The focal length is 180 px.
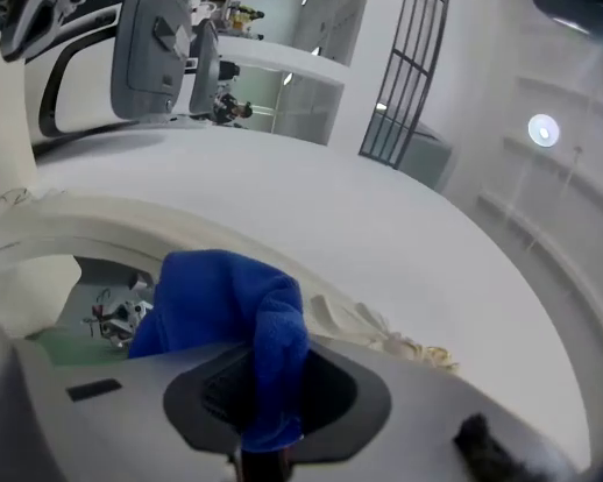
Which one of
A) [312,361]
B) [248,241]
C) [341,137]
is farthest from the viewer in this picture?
[341,137]

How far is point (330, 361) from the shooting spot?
6.9 centimetres

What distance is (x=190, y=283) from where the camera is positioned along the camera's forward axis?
98mm

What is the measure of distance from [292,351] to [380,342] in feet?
0.192

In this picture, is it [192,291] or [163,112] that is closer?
[192,291]

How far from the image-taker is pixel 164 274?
99 mm

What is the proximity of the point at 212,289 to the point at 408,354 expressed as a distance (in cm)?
12.8

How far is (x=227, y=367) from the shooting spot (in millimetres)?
62

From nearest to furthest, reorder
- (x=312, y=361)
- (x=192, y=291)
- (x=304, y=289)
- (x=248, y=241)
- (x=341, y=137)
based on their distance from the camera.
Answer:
(x=312, y=361)
(x=192, y=291)
(x=304, y=289)
(x=248, y=241)
(x=341, y=137)

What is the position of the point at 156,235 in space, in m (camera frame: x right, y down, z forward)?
(-0.124, -0.005, 0.122)

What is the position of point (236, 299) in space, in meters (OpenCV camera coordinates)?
(-0.039, 0.036, 0.099)

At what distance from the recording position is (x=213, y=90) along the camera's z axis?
3.371 feet

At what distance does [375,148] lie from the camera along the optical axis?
242.8 centimetres

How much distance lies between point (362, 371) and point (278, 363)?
38 millimetres

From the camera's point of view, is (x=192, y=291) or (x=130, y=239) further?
(x=130, y=239)

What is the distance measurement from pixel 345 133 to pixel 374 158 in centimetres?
75.8

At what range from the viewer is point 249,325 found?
95 mm

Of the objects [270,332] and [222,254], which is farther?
[222,254]

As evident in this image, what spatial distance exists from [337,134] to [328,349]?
95.29 inches

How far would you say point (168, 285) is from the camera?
0.314 ft

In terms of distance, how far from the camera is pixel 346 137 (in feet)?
6.767

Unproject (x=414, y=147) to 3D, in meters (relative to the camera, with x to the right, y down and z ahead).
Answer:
(1.900, -1.542, 2.509)

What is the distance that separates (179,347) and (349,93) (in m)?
2.552
